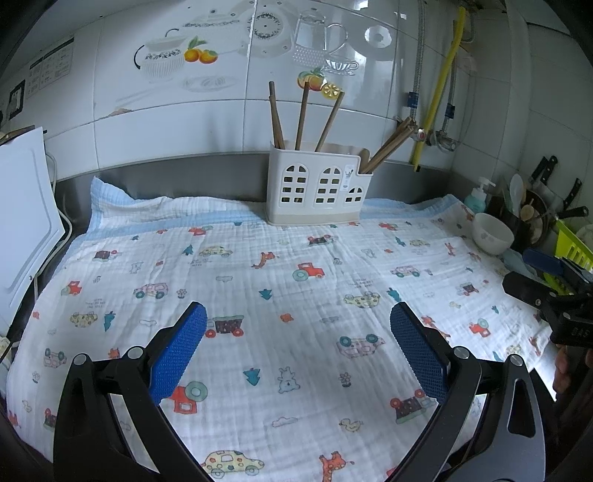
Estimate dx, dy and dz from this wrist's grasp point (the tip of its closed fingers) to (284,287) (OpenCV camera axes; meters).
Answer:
(-0.018, 0.026, 0.156)

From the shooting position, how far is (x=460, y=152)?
0.564m

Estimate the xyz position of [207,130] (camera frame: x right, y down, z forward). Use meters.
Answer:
(-0.176, -0.210, 0.379)

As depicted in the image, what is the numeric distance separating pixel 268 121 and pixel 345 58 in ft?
0.727

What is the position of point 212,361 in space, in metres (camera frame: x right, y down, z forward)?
(-0.084, 0.119, 0.189)

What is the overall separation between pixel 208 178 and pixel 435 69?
647mm

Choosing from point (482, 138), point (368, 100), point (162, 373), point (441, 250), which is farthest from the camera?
point (482, 138)

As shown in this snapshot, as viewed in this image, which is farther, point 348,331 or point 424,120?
point 424,120

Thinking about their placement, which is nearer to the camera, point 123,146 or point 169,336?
point 169,336

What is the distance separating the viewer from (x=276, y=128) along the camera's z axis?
1.011 ft

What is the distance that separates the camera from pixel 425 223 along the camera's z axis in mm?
496

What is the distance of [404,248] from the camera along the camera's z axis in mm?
393

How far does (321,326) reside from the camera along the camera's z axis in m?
0.241

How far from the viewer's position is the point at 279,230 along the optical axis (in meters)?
0.402

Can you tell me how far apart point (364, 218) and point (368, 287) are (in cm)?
21.9

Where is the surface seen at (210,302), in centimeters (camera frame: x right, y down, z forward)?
(-10.4, 7.4, 25.0)

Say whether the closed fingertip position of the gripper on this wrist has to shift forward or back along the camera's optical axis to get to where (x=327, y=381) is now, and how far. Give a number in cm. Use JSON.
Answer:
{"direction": "forward", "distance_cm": 5.6}

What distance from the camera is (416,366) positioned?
0.075m

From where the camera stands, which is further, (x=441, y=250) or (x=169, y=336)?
(x=441, y=250)

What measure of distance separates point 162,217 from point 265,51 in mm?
375

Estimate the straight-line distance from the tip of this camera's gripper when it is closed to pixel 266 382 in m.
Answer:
0.113

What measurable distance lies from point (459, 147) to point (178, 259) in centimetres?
81.6

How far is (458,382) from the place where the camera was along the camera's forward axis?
0.048m

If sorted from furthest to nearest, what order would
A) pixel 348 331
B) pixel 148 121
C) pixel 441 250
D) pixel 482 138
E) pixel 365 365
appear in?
pixel 482 138
pixel 441 250
pixel 148 121
pixel 348 331
pixel 365 365

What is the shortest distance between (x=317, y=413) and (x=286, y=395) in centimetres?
3.3

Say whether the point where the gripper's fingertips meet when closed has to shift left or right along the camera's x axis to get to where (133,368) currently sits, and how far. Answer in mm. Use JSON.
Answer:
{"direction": "left", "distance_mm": 55}

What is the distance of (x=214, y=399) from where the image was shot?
0.156 meters
